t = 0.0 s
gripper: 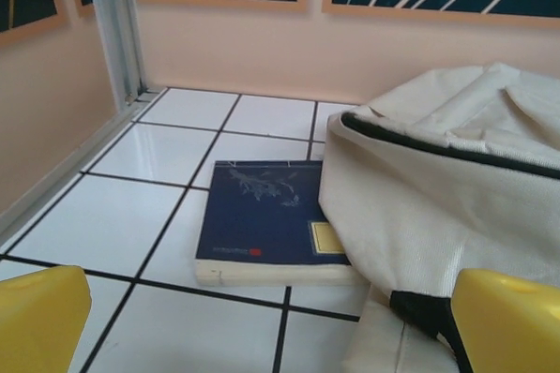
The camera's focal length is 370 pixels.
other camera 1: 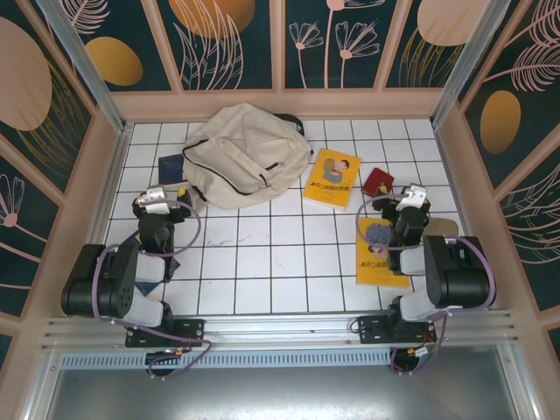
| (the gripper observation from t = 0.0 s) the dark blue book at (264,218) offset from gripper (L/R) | Left 0.4 centimetres. |
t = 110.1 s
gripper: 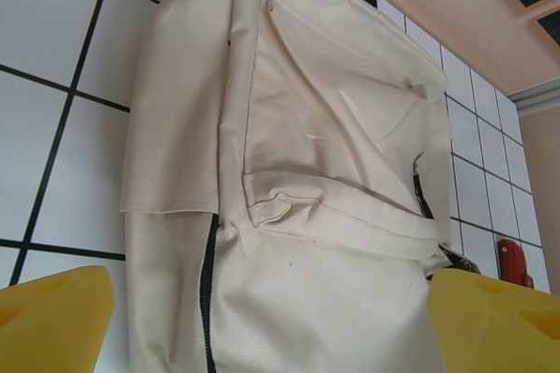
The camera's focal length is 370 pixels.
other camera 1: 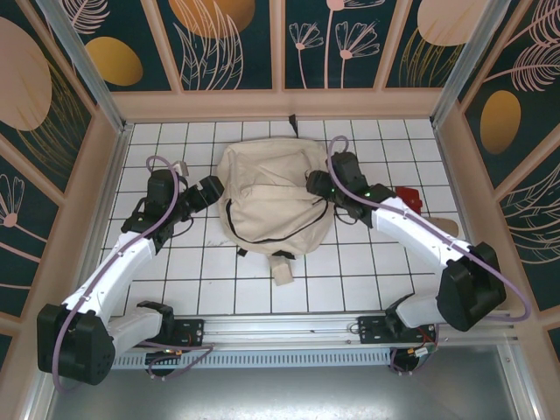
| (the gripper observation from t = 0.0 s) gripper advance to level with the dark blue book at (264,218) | 15.2 centimetres. |
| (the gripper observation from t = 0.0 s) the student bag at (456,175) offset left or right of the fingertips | Right 9.4 centimetres. |
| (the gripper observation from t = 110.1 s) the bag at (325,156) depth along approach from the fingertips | 17.6 centimetres. |
